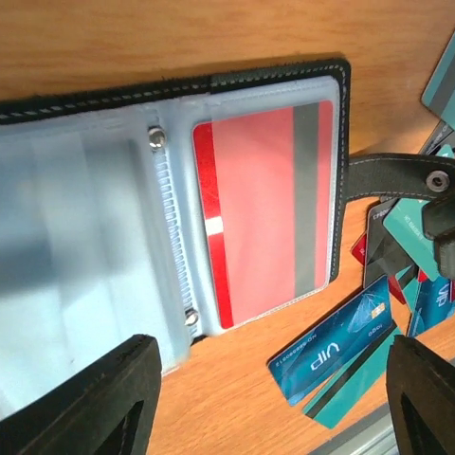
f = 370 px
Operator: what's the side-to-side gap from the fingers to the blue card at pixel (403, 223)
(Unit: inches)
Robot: I'd say 3 inches right.
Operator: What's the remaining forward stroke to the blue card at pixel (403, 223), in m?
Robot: Around 0.11 meters to go.
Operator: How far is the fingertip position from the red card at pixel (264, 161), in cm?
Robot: Looks like 6 centimeters.
